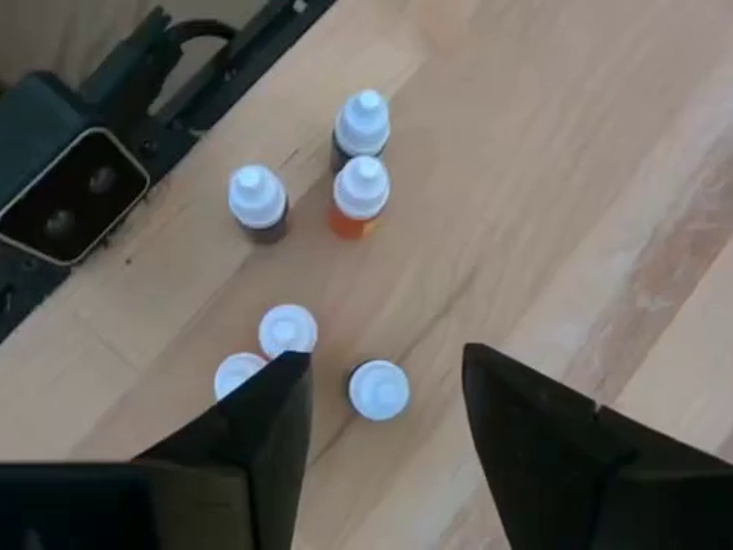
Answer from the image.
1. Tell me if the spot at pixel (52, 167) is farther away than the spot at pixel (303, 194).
No
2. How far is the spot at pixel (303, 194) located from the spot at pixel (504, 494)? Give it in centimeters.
Straight line: 13.1 cm.
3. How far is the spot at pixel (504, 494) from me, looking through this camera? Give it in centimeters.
Its depth is about 8.7 cm.
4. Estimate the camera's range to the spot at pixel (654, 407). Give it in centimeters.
I'd estimate 18.9 cm.
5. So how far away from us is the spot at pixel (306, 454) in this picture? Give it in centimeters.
About 9.4 cm.
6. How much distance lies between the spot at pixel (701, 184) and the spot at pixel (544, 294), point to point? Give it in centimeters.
Around 8.2 cm, point to point.
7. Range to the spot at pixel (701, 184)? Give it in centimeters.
The spot at pixel (701, 184) sits about 20.6 cm away.
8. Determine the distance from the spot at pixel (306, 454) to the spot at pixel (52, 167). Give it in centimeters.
~10.5 cm
